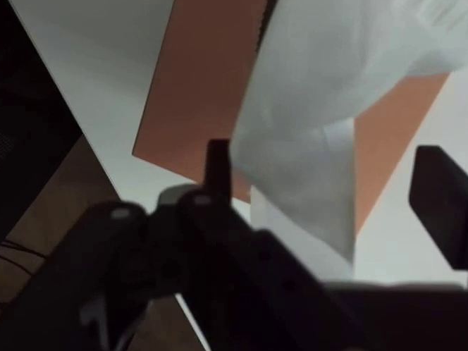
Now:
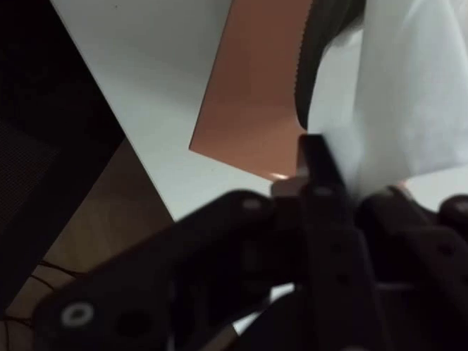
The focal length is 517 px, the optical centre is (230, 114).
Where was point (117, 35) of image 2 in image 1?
[68, 19]
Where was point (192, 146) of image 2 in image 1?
[135, 152]
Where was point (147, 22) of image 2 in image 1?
[101, 6]
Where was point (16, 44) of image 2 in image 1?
out of view
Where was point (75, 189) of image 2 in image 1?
[27, 185]
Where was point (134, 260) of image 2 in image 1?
on the gripper
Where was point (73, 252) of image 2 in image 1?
[50, 238]
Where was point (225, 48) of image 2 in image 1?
[169, 41]
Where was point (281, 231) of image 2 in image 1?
on the gripper
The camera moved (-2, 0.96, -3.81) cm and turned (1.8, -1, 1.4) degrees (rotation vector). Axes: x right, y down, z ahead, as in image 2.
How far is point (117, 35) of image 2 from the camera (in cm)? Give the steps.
Same point in image 1: (68, 19)
Lens distortion: small
Without the rotation = (68, 19) rotated by (-1.8, 1, -1.4) degrees = (77, 40)
Shift in x = 77 - 117 = -40 px
Pixels from centre = 77 - 230 = -153 px
Depth = (focal length * move right - pixels from centre * move ahead) / shift = (517 * (-2) - (-153) * (-3.81)) / (-40) = (-1034 - 582.93) / (-40) = -1616.93 / (-40) = 40.4 cm
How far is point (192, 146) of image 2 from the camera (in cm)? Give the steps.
Same point in image 1: (135, 152)
Lens distortion: small
Without the rotation = (135, 152) rotated by (-1.8, 1, -1.4) degrees = (145, 170)
Shift in x = 145 - 192 = -47 px
Pixels from centre = 145 - 230 = -85 px
Depth = (focal length * move right - pixels from centre * move ahead) / shift = (517 * (-2) - (-85) * (-3.81)) / (-47) = (-1034 - 323.85) / (-47) = -1357.85 / (-47) = 28.9 cm
